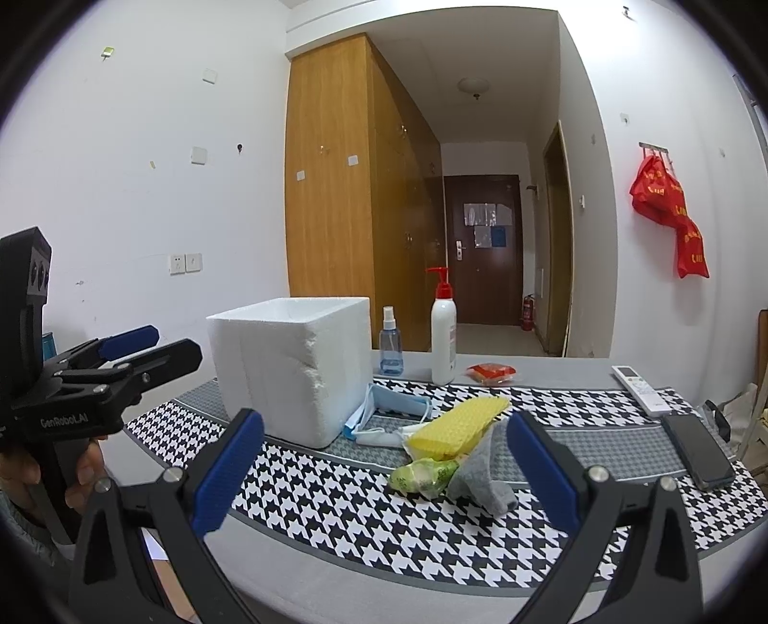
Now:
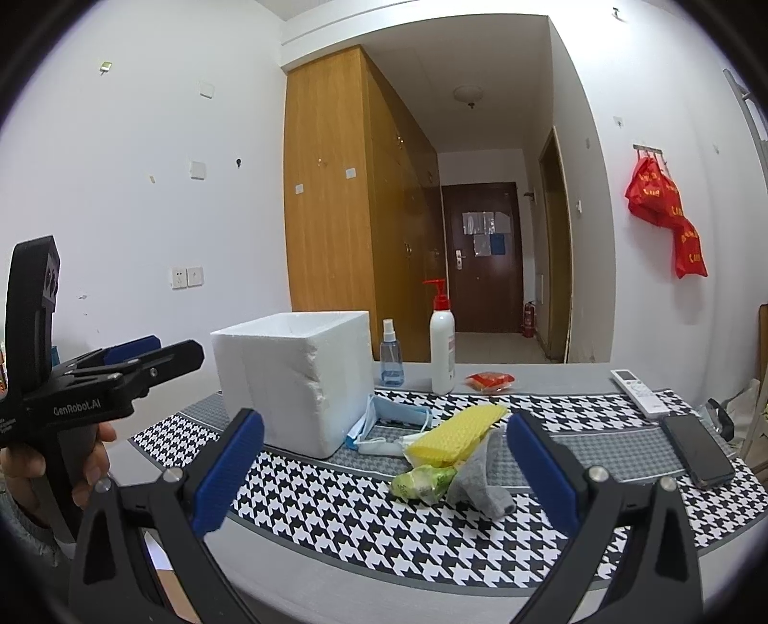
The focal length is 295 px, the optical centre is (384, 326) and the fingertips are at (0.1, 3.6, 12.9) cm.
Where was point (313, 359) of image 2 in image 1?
[312, 346]
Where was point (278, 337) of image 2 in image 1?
[276, 322]
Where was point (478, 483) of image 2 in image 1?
[481, 478]
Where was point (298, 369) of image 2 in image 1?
[296, 356]
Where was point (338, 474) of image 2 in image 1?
[334, 465]
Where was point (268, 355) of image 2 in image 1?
[266, 341]
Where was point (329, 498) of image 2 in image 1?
[325, 491]
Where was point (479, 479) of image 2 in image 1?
[483, 474]
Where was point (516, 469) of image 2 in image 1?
[516, 466]
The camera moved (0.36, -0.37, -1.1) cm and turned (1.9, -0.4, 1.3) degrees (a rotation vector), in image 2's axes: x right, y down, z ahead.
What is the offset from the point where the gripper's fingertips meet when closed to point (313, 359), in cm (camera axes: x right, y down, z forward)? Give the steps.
In image 1: (312, 346)
Lens distortion: small
With the camera's turn undone = (312, 346) rotated by (-1.9, 0.4, -1.3) degrees = (315, 357)
Shift in x = 315 − 313 = 2 px, too small to triangulate
Depth ≈ 31.4 cm
Right of the camera ≈ -7.7 cm
Down from the camera ≈ 3.6 cm
Offset = (right, down, depth) − fingertips = (-7.7, 3.6, 31.4) − (0.1, 3.6, 12.9) = (-7.8, 0.0, 18.5) cm
If I closed now, would that point be between the fingertips? no
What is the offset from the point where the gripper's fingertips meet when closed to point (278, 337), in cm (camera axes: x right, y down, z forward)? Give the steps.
In image 1: (276, 322)
Lens distortion: small
With the camera's turn undone = (276, 322) rotated by (-1.9, 0.4, -1.3) degrees = (278, 334)
Shift in y = 334 − 337 = -3 px, too small to triangulate
Depth ≈ 31.7 cm
Right of the camera ≈ -12.0 cm
Down from the camera ≈ 1.2 cm
Offset = (right, down, depth) − fingertips = (-12.0, 1.2, 31.7) − (0.1, 3.6, 12.9) = (-12.1, -2.4, 18.8) cm
If I closed now, would that point be between the fingertips? no
